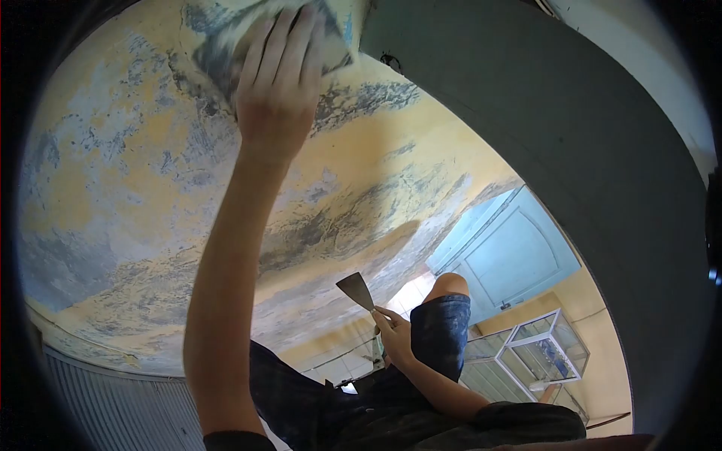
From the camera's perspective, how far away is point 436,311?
0.53 m

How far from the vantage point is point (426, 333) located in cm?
50.7

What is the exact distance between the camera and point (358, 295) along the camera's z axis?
0.55 metres

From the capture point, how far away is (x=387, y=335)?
1.512 feet

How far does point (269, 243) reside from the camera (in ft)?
1.55

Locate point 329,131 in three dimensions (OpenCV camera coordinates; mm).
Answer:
(-61, -141, 322)

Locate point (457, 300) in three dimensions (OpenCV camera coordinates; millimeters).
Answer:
(216, 184, 525)

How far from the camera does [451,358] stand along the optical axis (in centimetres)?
44.5

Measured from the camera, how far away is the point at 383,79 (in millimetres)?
283

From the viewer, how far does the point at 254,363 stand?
43.1cm

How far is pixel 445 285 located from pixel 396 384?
294mm

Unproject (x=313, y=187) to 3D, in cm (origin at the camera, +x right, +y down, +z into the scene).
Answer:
(-10.2, -7.0, 40.7)

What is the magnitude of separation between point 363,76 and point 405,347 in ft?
1.62

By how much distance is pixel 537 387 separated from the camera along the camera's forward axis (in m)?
1.14

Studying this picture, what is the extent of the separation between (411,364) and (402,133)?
1.506 feet

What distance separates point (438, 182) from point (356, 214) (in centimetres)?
26.8
